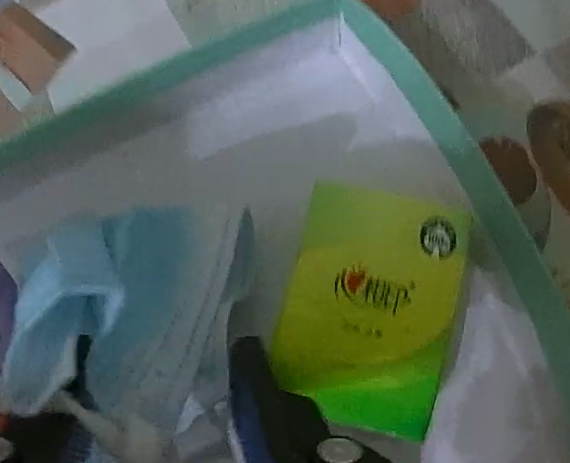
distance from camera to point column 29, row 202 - 18.0 cm
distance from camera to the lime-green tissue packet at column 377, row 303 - 13.9 cm
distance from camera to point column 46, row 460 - 7.7 cm
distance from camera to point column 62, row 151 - 17.6 cm
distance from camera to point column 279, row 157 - 18.1 cm
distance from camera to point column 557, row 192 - 17.4 cm
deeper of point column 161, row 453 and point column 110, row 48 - point column 110, row 48
